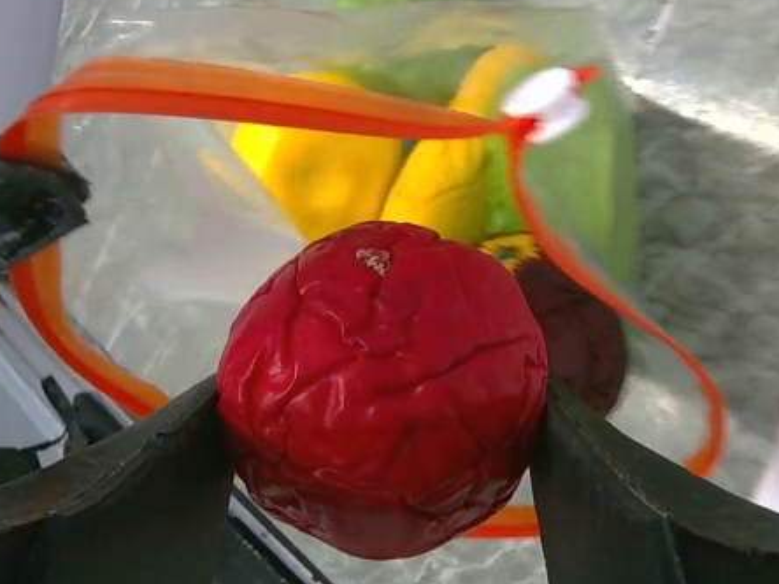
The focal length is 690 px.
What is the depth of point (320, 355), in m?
0.110
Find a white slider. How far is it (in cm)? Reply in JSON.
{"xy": [551, 99], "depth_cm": 15.7}
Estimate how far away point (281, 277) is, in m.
0.122
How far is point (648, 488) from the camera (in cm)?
8.6
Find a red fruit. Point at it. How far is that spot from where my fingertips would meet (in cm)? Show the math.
Where the fingertips would meet: pixel (381, 390), depth: about 14.9 cm
Red fruit: pixel (383, 374), depth: about 10.8 cm
Forward = object depth - fingertip depth = 10.8 - 14.9 = -4.1 cm
Right of the fingertips: about 0.2 cm
Down from the fingertips: about -0.8 cm
Distance = sqrt(forward^2 + right^2 + down^2) = sqrt((-4.1)^2 + 0.2^2 + (-0.8)^2) = 4.2 cm
